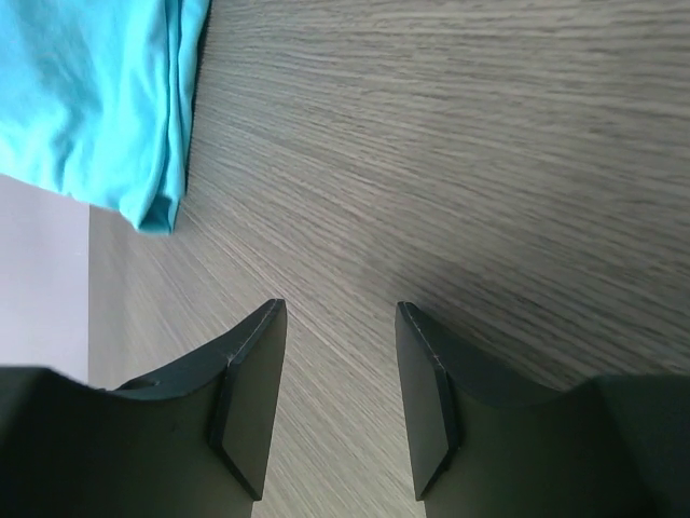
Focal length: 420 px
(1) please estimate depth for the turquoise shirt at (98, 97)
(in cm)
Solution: 30.9 centimeters
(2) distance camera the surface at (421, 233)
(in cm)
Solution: 14.6 centimeters
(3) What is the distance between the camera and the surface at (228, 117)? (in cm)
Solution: 25.3 centimeters
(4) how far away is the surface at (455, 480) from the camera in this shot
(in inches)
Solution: 2.9 inches
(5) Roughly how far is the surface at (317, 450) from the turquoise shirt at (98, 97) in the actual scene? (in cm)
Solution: 29.1 centimeters
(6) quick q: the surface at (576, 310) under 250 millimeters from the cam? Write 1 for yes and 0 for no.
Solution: 1
